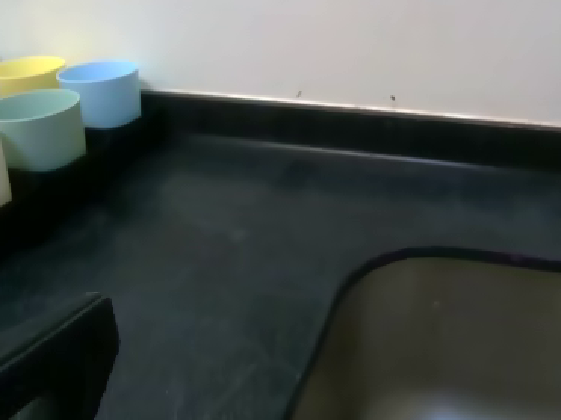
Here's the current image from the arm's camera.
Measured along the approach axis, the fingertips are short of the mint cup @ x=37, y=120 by 11.2 inches.
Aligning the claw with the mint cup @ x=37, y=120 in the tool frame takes 10.2 inches left and 3.3 inches down.
